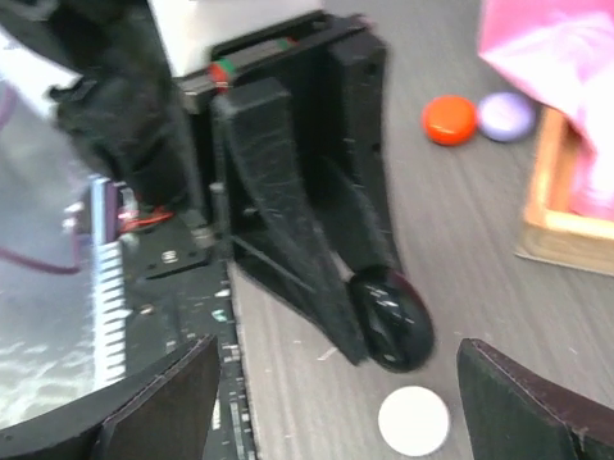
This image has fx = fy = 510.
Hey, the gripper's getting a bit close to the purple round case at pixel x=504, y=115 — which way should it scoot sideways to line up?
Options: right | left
right
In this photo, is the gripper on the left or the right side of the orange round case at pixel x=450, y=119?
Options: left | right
left
